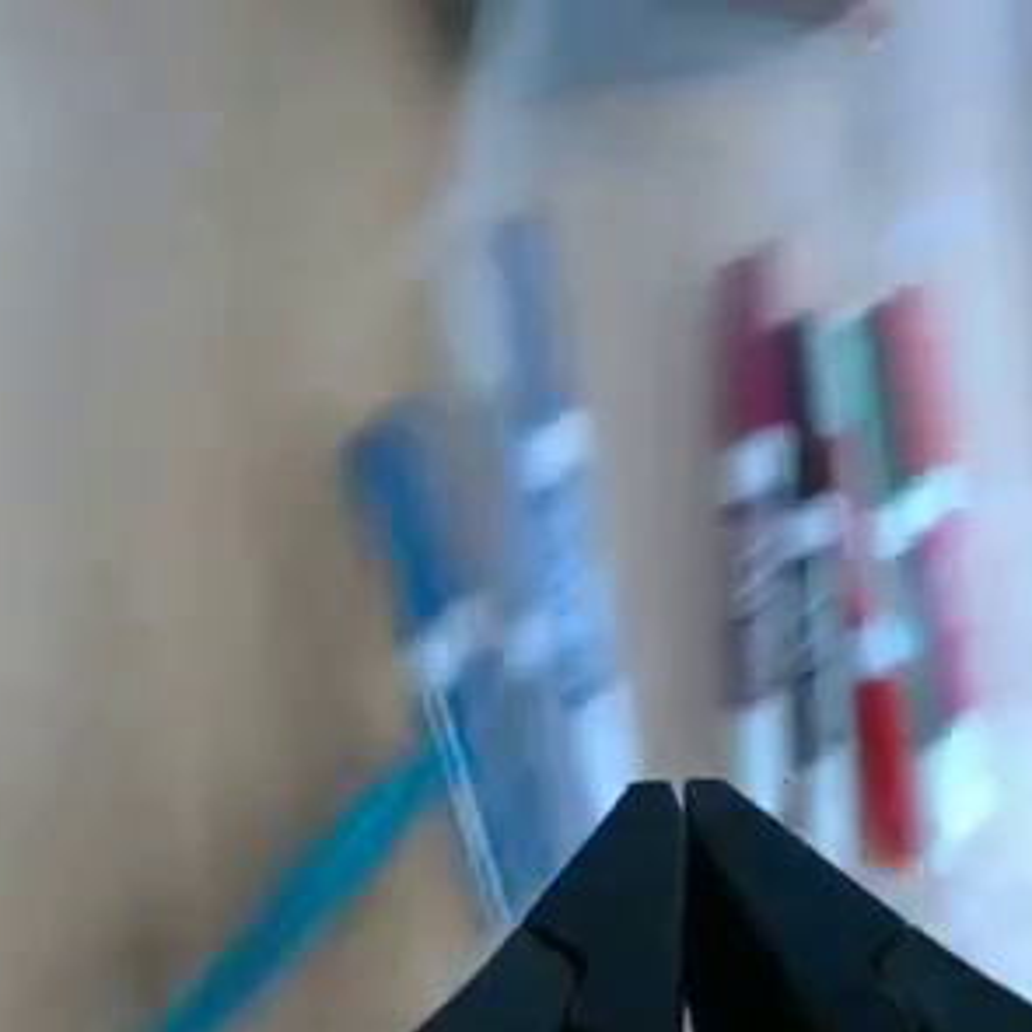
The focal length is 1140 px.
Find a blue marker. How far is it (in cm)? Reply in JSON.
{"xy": [446, 641], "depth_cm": 24.2}
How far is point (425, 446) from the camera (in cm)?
24.5
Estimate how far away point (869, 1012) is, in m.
0.063
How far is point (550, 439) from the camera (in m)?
0.255
